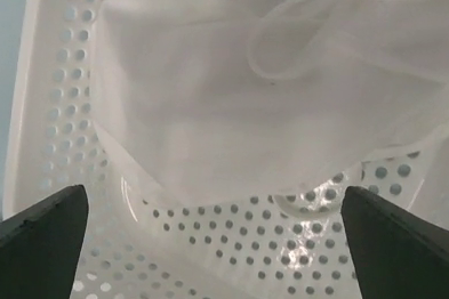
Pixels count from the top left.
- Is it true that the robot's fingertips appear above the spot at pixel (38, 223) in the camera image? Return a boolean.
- true
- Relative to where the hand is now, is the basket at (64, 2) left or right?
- left
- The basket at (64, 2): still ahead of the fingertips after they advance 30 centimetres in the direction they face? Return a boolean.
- false
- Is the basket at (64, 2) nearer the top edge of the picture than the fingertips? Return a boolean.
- true
